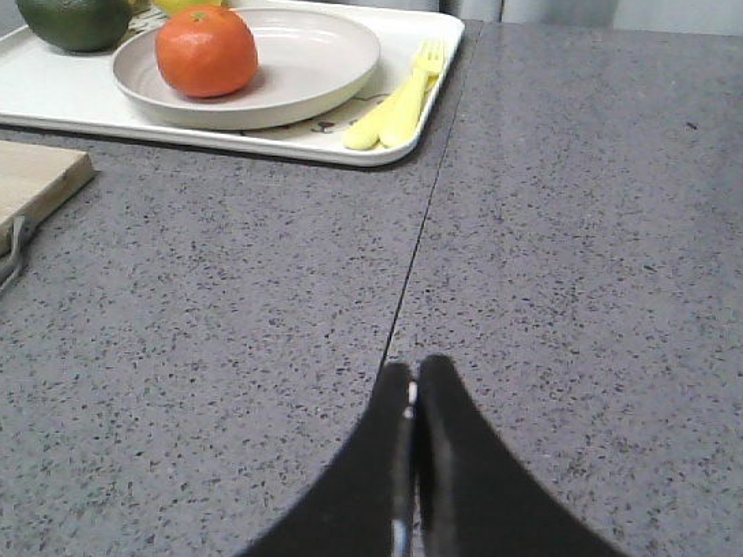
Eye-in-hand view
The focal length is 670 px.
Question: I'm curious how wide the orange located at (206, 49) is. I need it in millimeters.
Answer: About 68 mm.

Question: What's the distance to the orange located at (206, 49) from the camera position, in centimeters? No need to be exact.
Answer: 47 cm.

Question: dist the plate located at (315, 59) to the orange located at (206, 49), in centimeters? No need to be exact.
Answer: Straight line: 12 cm.

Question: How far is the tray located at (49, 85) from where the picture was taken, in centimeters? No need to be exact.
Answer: The depth is 53 cm.

